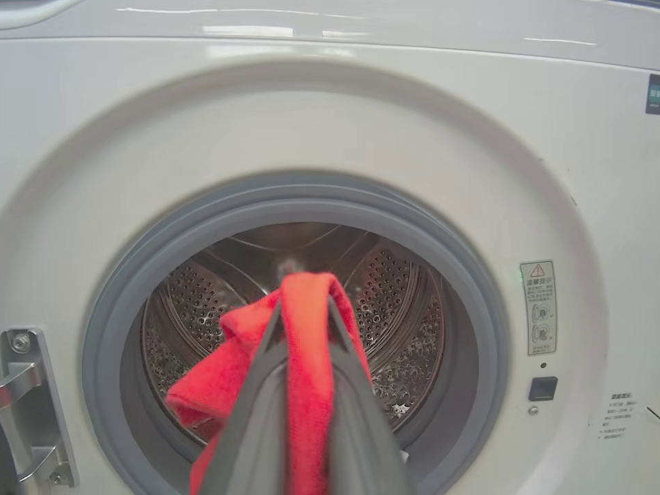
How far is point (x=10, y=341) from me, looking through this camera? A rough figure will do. 17 centimetres.
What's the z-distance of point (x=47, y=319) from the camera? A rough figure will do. 17 centimetres.
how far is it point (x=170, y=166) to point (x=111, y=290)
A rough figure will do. 7 centimetres.
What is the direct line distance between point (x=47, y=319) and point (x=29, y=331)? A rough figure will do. 1 centimetre.
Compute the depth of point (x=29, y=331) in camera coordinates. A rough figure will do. 17 centimetres.
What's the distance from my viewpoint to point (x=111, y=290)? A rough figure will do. 17 centimetres.
